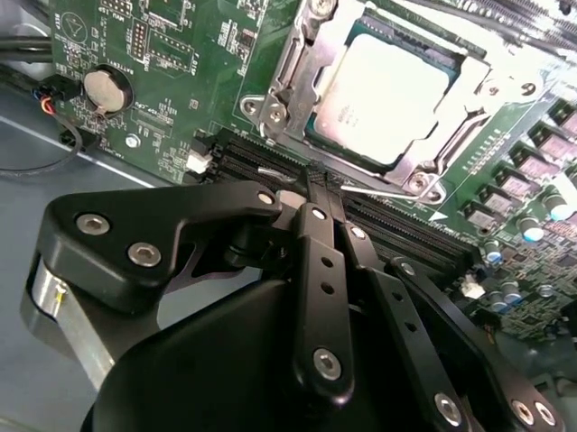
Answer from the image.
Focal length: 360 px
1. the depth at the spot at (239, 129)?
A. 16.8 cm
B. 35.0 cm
A. 16.8 cm
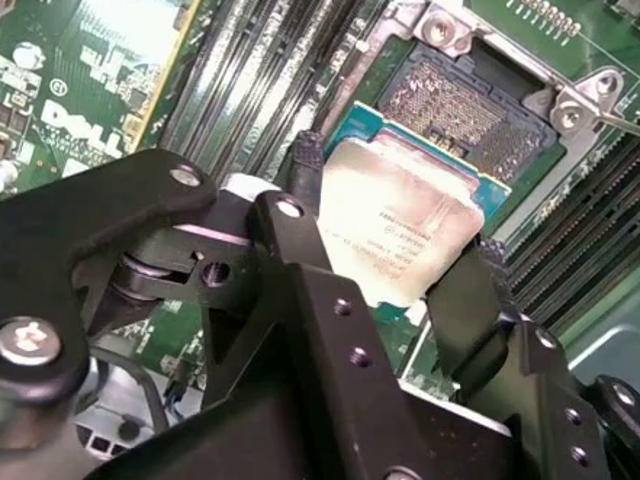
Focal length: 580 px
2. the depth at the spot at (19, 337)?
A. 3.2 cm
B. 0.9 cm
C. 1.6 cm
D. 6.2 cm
D. 6.2 cm
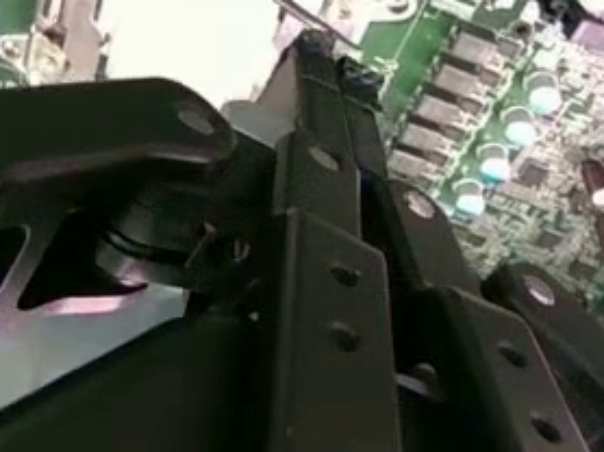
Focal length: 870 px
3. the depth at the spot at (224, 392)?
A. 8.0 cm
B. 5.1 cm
A. 8.0 cm
